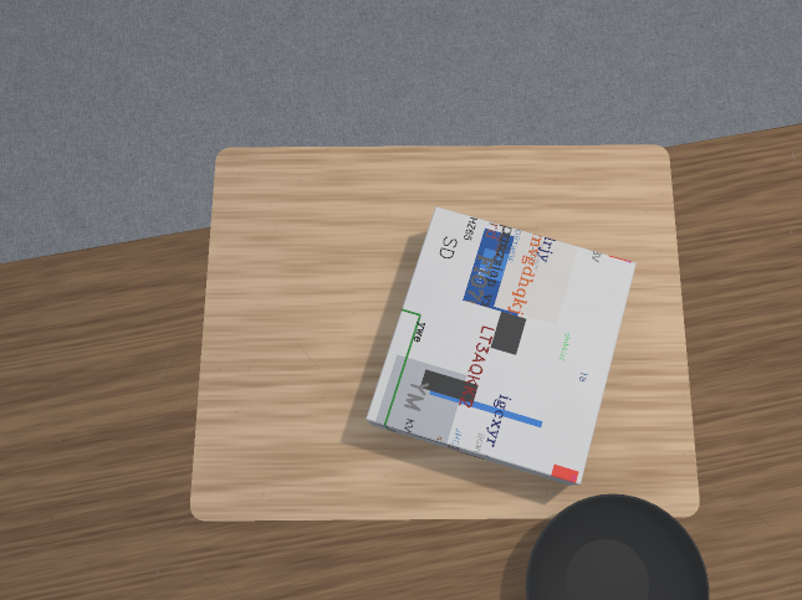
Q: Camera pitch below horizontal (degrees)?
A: around 74 degrees
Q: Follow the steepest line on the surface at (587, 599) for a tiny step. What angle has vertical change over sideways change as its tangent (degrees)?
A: around 0 degrees
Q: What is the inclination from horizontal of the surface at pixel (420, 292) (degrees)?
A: around 0 degrees
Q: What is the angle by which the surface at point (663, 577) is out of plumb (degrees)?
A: around 61 degrees
